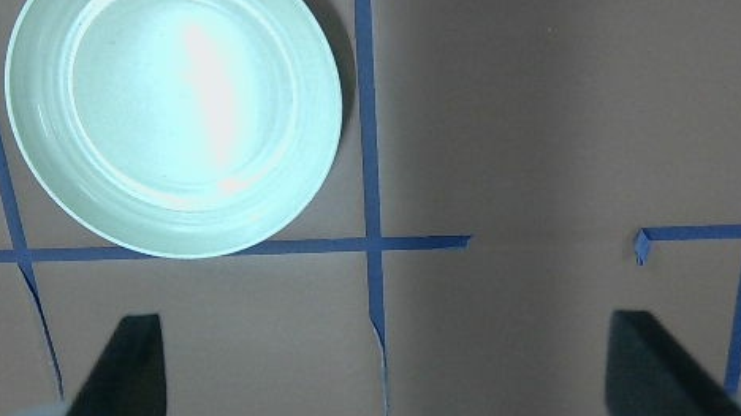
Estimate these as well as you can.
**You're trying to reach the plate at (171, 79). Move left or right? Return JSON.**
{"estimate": "left"}

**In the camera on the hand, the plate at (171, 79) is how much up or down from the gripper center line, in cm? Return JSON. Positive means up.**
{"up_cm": 2.1}

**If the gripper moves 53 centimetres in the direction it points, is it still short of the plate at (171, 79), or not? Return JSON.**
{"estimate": false}

